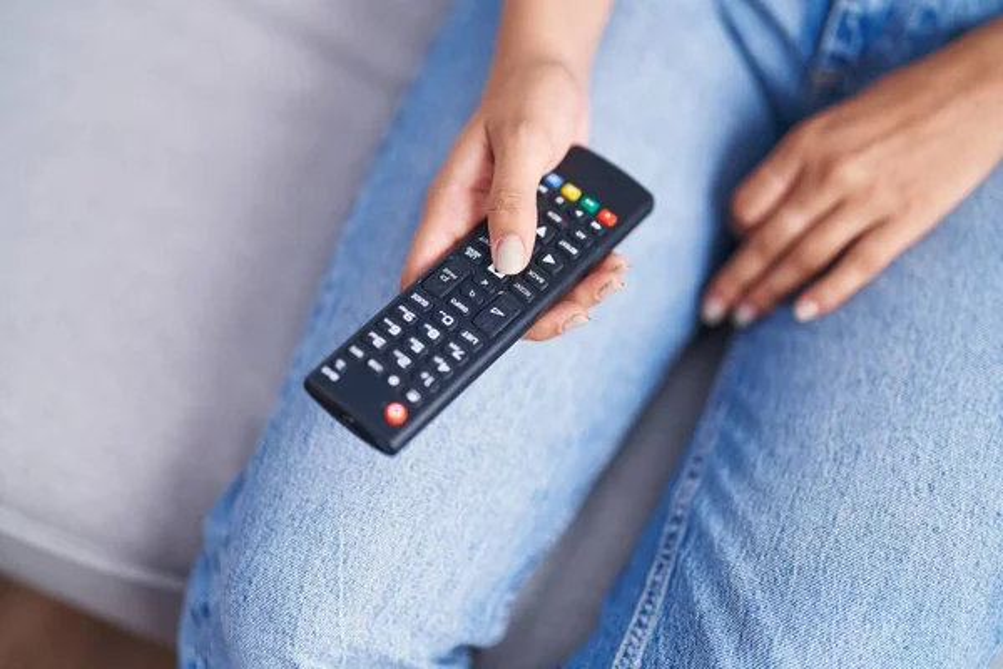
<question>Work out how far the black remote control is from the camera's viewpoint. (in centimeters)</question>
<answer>roughly 63.9 centimetres</answer>
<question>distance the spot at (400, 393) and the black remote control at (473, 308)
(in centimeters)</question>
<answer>roughly 5.8 centimetres</answer>
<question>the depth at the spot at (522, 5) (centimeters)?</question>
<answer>roughly 71.6 centimetres</answer>
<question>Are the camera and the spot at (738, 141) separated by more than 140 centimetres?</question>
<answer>no</answer>
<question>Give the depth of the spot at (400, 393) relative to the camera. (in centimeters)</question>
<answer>roughly 60.6 centimetres</answer>
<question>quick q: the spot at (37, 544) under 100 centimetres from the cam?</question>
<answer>yes</answer>
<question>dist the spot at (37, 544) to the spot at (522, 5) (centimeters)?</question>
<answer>roughly 37.3 centimetres</answer>
